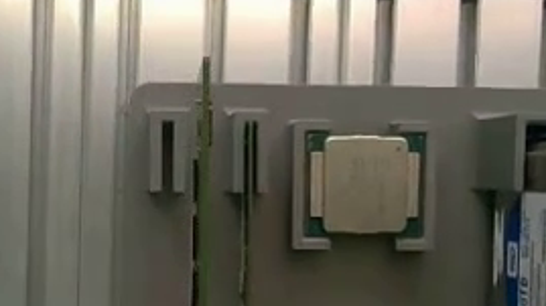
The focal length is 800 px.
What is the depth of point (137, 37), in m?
0.37
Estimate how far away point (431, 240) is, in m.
0.36
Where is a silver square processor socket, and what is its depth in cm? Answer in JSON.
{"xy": [366, 167], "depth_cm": 35.6}
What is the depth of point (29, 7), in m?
0.37
